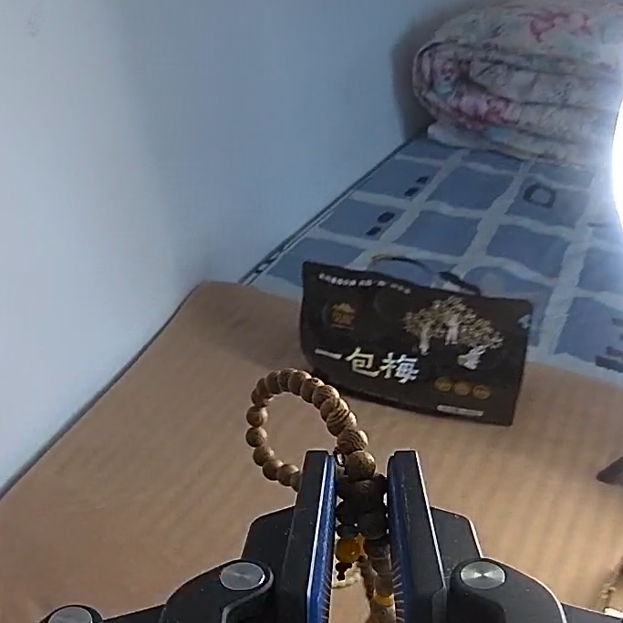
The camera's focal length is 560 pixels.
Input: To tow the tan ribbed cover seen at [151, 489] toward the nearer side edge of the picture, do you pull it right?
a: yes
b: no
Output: b
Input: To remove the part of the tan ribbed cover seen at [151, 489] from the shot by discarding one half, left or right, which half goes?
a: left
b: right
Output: a
